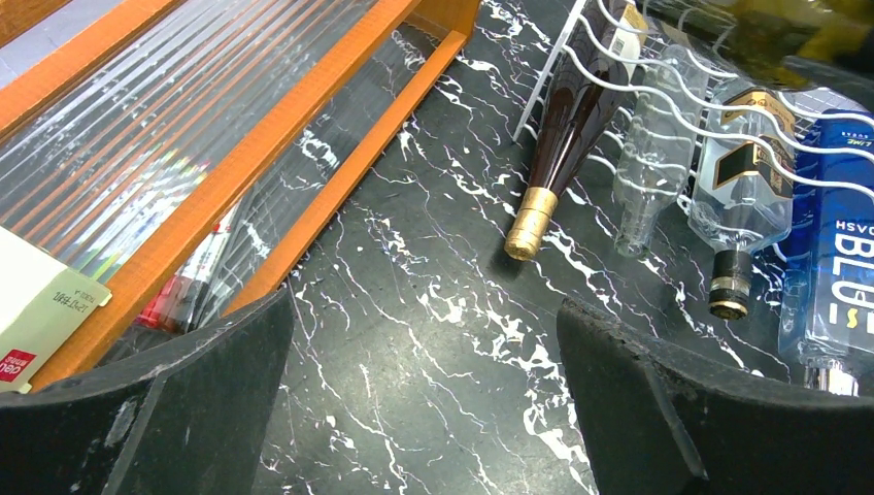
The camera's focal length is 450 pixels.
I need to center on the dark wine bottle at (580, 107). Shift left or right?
right

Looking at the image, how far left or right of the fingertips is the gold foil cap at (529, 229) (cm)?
8.8 cm to the right

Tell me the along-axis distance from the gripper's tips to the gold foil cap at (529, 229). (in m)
0.178 m

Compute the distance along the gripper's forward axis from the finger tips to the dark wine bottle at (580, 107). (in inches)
11.6 in

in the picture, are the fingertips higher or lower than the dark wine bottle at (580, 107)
lower

